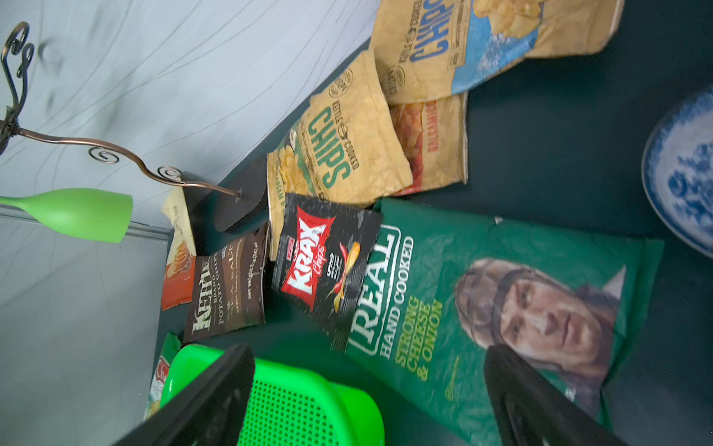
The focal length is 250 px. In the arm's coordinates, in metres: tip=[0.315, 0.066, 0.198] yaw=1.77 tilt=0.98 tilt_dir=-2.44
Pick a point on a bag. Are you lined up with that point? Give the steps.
Bag: at (471, 282)
Spot straight below the gripper: (476, 335)
Error right in the image ≈ 0.002 m
Error up in the image ≈ 0.044 m
Image right, in the arm's axes = (cos(yaw), sin(yaw)) = (cos(1.77), sin(1.77)) = (-0.198, 0.980)
Image up, in the arm's axes = (-sin(yaw), cos(yaw)) = (-0.980, -0.198)
Move = error right × image right + error up × image up = 0.002 × (-0.198, 0.980) + 0.044 × (-0.980, -0.198) = (-0.044, -0.007) m
Goal = tip + move = (0.315, 0.066) + (-0.044, -0.007) = (0.271, 0.059) m
Distance to move = √((-0.044)² + (-0.007)²) = 0.045 m
Lined up (within 0.02 m)? 0.045 ≥ 0.02, so no
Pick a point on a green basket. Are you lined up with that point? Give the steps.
Green basket: at (303, 409)
Spot straight below the gripper: (476, 335)
Error right in the image ≈ -0.212 m
Error up in the image ≈ -0.087 m
Image right, in the arm's axes = (cos(yaw), sin(yaw)) = (cos(1.77), sin(1.77)) = (-0.198, 0.980)
Image up, in the arm's axes = (-sin(yaw), cos(yaw)) = (-0.980, -0.198)
Move = error right × image right + error up × image up = -0.212 × (-0.198, 0.980) + (-0.087) × (-0.980, -0.198) = (0.127, -0.191) m
Goal = tip + move = (0.315, 0.066) + (0.127, -0.191) = (0.442, -0.125) m
Distance to move = √(0.127² + (-0.191)²) = 0.229 m
Lined up (within 0.02 m)? 0.229 ≥ 0.02, so no
